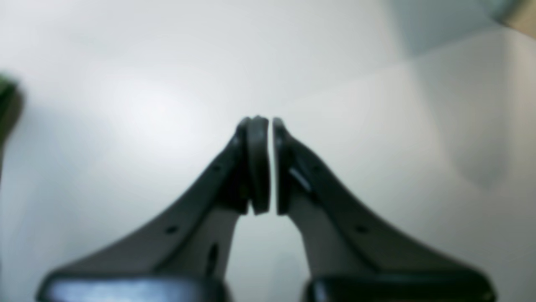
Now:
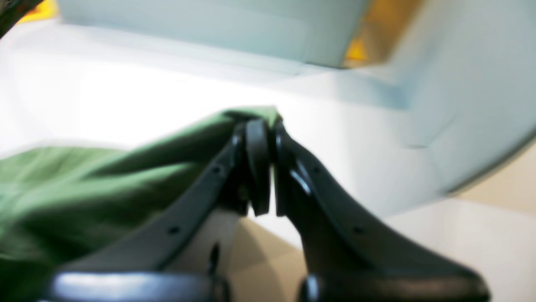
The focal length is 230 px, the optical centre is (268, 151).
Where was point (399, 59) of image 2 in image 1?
out of view
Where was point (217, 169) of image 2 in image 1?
on the gripper
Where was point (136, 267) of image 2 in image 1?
on the gripper
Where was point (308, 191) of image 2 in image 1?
on the gripper
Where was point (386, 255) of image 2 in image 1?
on the gripper
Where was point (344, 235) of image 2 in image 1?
on the gripper
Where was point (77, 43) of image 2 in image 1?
out of view
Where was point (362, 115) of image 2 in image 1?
out of view
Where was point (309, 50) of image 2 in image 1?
out of view
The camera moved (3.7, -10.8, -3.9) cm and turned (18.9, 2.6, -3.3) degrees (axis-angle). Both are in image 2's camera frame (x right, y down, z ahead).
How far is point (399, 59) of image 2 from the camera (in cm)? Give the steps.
Match in image 1: out of view, so can't triangulate
Depth ~ 55.2 cm
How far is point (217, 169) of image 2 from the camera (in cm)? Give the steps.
Match in image 1: it moves with the camera, so can't triangulate
Depth ~ 8.6 cm
